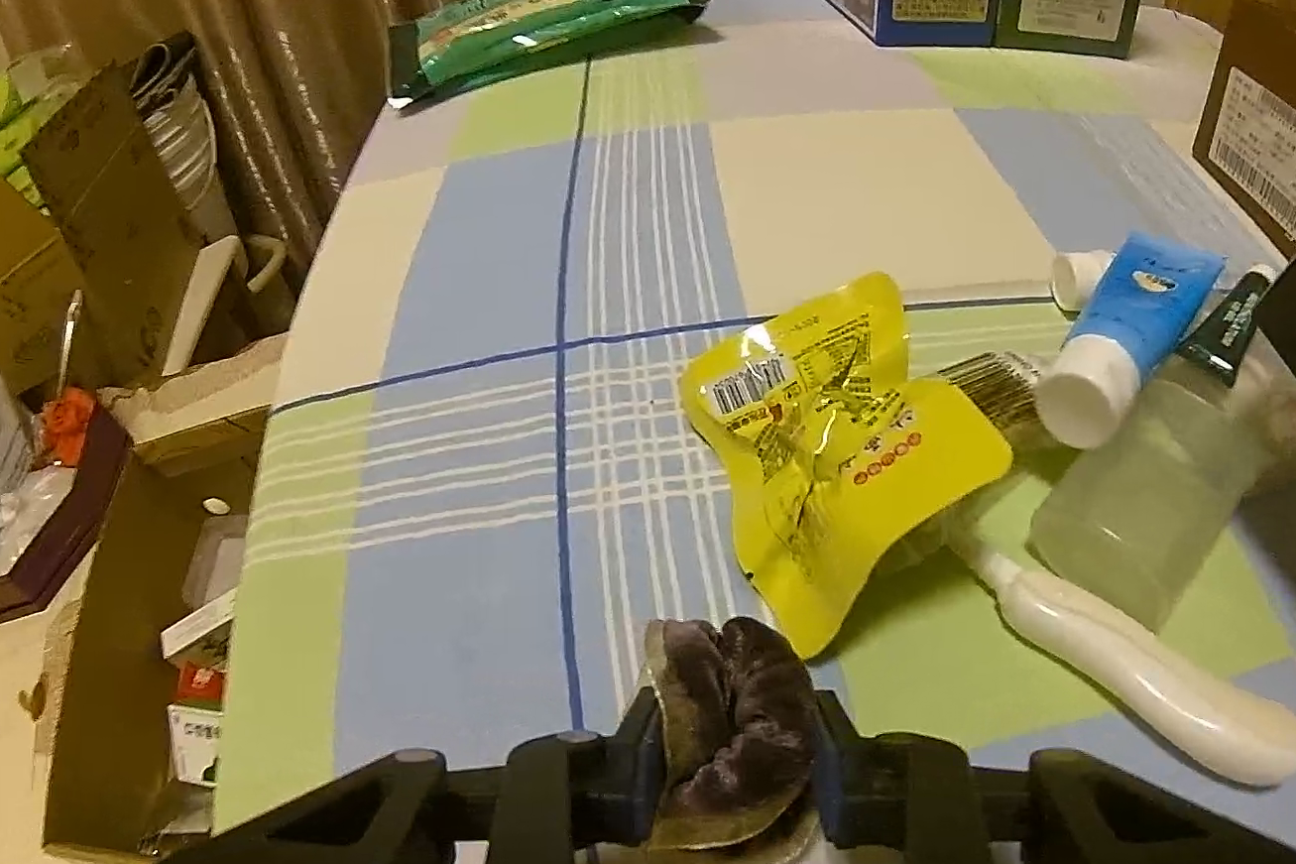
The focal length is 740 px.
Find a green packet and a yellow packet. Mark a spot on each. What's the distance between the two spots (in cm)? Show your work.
Green packet: at (567, 16), depth ≈ 39.0 cm
Yellow packet: at (837, 454), depth ≈ 19.0 cm
Offset across the image ≈ 34.5 cm
Depth offset = 39.0 - 19.0 = 20.0 cm
Total distance = √(offset across the image² + depth offset²) = √(34.5² + 20.0²) = 39.9 cm
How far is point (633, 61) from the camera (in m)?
0.416
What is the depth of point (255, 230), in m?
1.215
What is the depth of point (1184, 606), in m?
0.197
